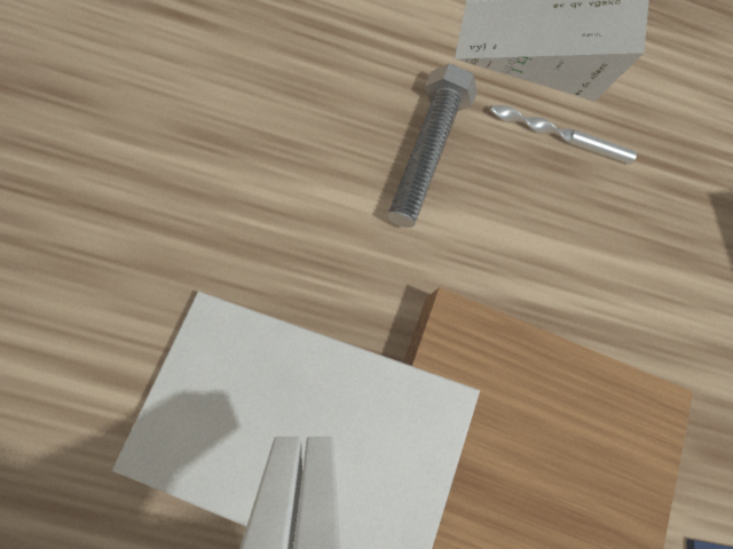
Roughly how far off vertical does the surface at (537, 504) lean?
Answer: 90 deg
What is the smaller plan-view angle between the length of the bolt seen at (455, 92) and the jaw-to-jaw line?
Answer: 69 deg
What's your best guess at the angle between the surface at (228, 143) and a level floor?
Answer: 0 deg
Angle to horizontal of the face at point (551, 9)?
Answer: 28 deg
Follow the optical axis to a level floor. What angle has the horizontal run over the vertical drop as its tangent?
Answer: 18 deg
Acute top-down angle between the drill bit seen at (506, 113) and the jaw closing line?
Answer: 16 deg
